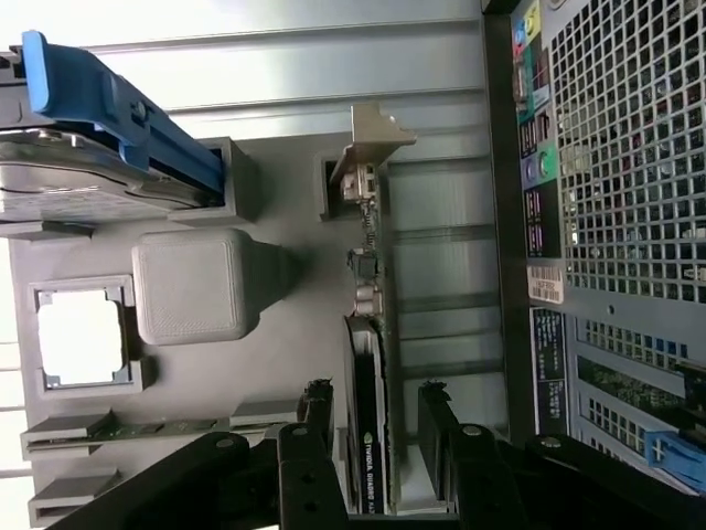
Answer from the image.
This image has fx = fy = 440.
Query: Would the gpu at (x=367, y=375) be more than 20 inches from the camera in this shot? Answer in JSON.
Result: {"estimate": false}
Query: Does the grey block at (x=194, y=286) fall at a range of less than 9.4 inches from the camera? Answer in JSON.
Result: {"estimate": true}
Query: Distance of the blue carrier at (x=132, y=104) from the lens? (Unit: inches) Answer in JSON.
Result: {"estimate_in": 4.6}
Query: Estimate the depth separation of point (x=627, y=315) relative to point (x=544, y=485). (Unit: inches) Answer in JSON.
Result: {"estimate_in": 2.5}
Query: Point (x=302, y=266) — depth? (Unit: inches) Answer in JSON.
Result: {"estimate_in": 9.8}
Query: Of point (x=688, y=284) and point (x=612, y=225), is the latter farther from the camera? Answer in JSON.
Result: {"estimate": true}
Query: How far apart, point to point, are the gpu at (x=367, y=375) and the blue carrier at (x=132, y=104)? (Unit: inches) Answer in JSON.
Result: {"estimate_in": 4.9}
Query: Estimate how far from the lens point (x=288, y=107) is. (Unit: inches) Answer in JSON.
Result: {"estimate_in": 9.9}
